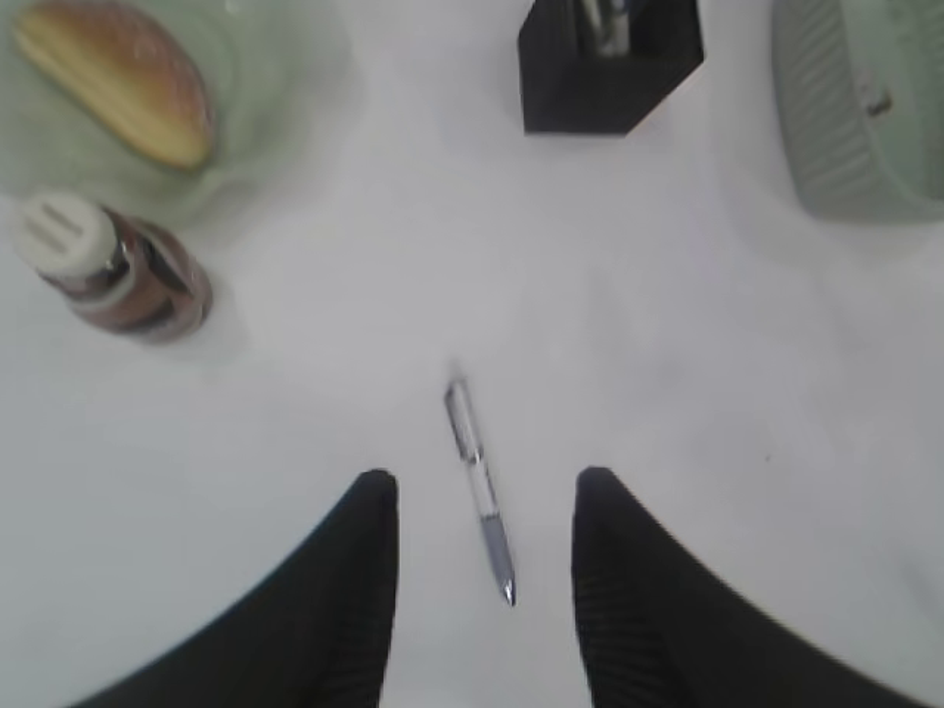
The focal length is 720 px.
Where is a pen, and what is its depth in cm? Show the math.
Location: (469, 444)
Edge pixels: (451, 377), (511, 605)
Size in the image = sqrt((511 - 451)^2 + (605 - 377)^2) = 236 px
Actual size ≈ 13.8 cm
Distance = focal length * actual size / size in the image = 720 * 13.8 / 236 = 42.1 cm
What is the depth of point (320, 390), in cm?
42.6
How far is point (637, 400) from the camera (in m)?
0.46
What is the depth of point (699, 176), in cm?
49.5
